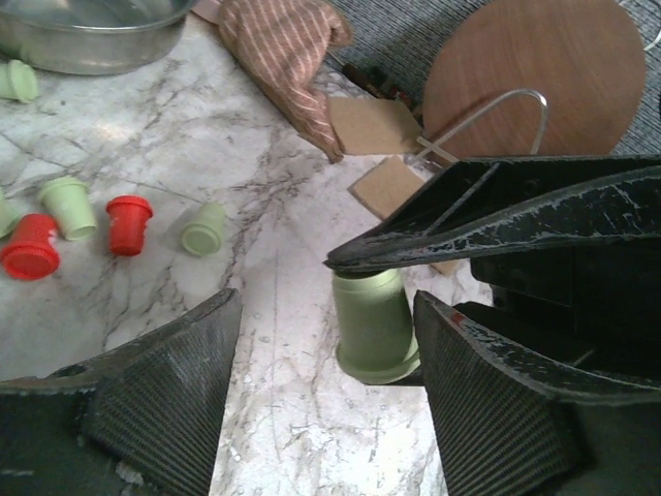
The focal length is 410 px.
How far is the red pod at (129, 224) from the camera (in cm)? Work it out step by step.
True size ≈ 4.9 cm
Endpoints: (129, 195), (129, 255)
Size in the image = 255 − 195 = 60 px
Depth = focal length × true size ÷ size in the image = 410 × 4.9 ÷ 60 = 33.5 cm
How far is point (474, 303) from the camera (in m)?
0.196
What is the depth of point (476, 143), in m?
0.521
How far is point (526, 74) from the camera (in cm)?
48.0
